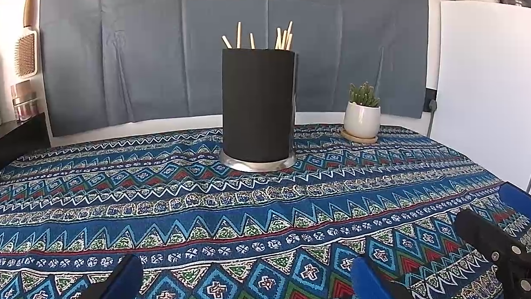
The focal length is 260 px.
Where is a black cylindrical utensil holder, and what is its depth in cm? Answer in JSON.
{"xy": [258, 105], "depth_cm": 31.7}
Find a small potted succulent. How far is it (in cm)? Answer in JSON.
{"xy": [363, 116], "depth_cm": 46.3}
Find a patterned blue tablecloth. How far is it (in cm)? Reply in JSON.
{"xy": [204, 213], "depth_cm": 25.7}
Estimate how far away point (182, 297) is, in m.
0.165
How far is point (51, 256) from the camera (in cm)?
18.5
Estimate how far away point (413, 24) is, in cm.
59.2
